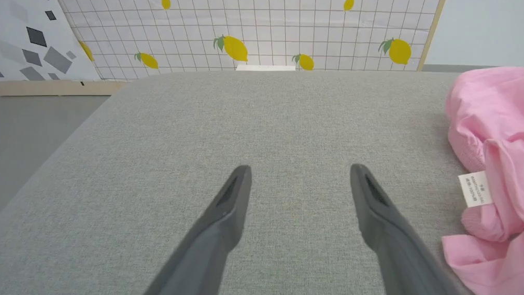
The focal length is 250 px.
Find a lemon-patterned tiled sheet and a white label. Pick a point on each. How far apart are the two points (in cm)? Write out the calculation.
Lemon-patterned tiled sheet: pixel (156, 26), depth ≈ 85.3 cm
White label: pixel (473, 181), depth ≈ 19.5 cm
Gap in the image plane ≈ 75.9 cm
Depth gap = 85.3 − 19.5 = 65.8 cm
Distance = √(gap in the image plane² + depth gap²) = √(75.9² + 65.8²) = 100.5 cm
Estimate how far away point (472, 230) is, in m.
0.200
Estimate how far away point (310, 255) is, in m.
0.203
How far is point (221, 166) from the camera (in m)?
0.268
